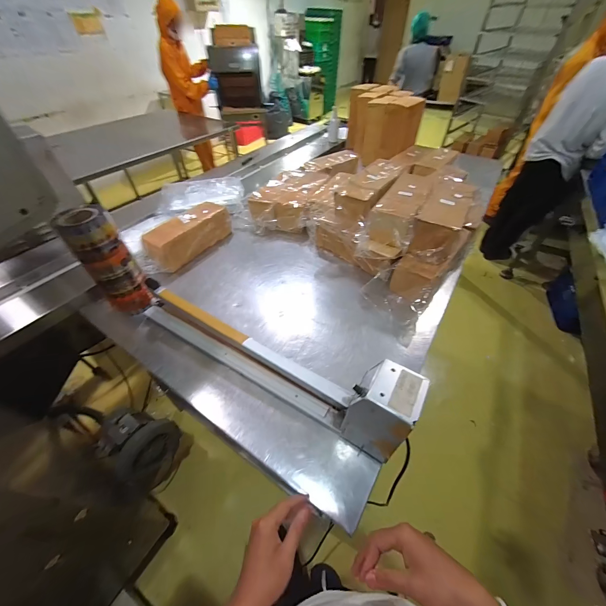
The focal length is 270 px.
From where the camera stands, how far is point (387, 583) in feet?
1.075

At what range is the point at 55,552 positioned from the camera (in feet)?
2.043

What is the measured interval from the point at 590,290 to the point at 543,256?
4.506 feet

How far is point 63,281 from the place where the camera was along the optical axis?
142.2 centimetres

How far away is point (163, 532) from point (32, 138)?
1.560 metres

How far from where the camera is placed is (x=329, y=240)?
41.05 inches

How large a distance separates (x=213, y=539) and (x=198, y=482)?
0.826 ft

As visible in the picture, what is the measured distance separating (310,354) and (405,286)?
1.261ft

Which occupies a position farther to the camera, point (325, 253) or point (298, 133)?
point (298, 133)

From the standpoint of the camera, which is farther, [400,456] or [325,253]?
[400,456]

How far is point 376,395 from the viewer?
478 mm

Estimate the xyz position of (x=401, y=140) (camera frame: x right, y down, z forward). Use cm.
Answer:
(60.1, -99.0, 162.3)

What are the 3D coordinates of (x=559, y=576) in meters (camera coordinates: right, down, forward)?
(0.941, 1.003, 0.977)

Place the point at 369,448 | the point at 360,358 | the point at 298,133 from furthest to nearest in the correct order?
the point at 298,133
the point at 360,358
the point at 369,448

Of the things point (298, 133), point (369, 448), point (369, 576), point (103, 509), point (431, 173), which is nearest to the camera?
point (369, 576)

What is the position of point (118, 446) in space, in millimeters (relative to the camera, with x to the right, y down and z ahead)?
(-675, 526, 975)

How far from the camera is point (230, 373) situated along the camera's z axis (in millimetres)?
727

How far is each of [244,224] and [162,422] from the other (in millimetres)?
909

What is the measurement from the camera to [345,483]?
557 mm

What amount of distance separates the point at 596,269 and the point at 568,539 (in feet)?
3.604

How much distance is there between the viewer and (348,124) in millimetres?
1860

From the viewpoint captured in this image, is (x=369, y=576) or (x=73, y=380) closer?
(x=369, y=576)

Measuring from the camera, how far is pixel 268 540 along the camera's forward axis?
36.1 centimetres
